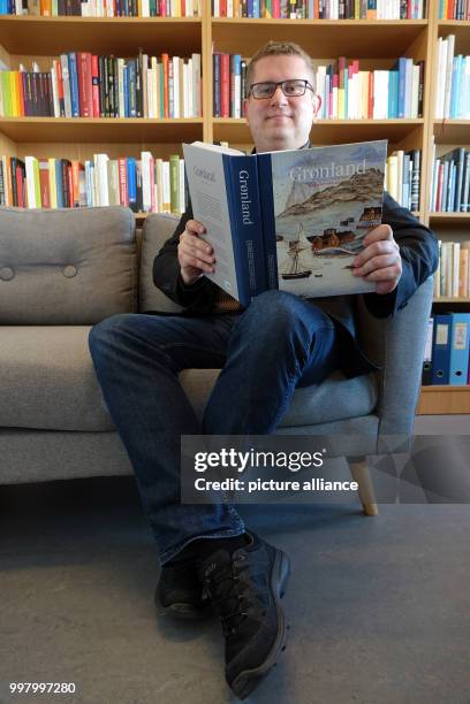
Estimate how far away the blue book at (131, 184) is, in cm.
198.0
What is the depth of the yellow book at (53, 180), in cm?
197.0
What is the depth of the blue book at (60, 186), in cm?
197.3
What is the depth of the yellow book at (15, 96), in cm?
192.8
